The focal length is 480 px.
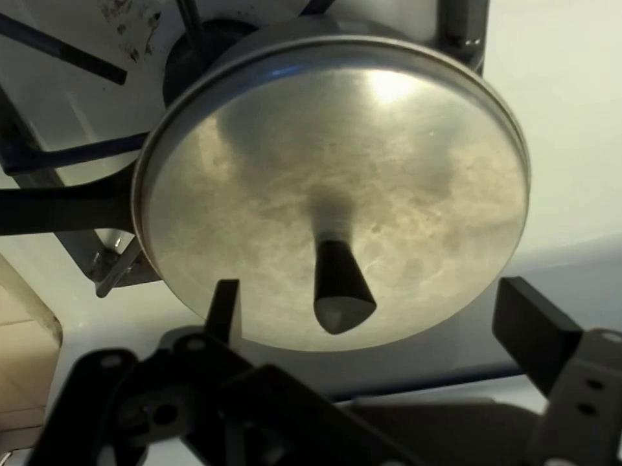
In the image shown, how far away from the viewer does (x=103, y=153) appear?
237 millimetres

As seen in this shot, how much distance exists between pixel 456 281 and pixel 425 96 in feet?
0.300

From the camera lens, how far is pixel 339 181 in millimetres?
173

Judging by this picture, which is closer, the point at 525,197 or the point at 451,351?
the point at 525,197

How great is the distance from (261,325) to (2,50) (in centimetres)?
19.3

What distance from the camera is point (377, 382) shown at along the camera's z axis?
0.449 metres

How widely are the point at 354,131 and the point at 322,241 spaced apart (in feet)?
0.160

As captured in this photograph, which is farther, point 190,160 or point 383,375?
point 383,375

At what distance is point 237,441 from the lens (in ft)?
0.314

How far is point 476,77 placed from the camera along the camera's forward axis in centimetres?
16.2

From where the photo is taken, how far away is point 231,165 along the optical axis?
0.167m

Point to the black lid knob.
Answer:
[339,284]

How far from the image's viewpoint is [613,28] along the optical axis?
0.245 metres

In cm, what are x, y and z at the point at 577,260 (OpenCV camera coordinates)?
(19.3, 2.0, 35.9)

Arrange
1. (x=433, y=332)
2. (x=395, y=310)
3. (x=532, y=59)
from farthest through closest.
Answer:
(x=433, y=332), (x=532, y=59), (x=395, y=310)

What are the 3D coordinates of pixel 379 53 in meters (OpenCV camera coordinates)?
(0.021, -0.056, 0.150)

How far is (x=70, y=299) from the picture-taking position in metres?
0.342

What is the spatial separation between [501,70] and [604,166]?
10.3 cm
